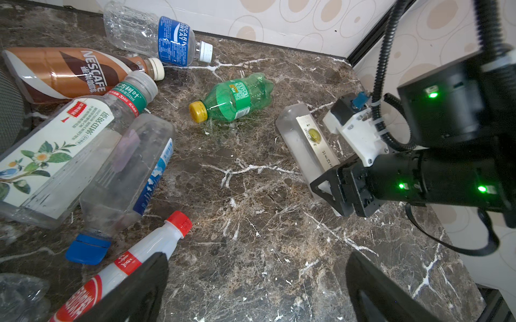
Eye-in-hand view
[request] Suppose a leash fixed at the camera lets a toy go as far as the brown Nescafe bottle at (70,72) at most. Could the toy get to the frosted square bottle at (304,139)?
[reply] no
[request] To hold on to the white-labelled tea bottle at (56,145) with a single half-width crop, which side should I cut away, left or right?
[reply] right
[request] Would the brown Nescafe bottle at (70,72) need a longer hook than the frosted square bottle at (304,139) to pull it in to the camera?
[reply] no
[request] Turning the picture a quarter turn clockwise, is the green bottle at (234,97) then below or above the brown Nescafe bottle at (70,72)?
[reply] below
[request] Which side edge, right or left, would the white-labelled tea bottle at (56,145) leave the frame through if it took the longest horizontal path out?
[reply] right
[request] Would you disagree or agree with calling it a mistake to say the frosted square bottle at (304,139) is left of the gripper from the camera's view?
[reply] agree
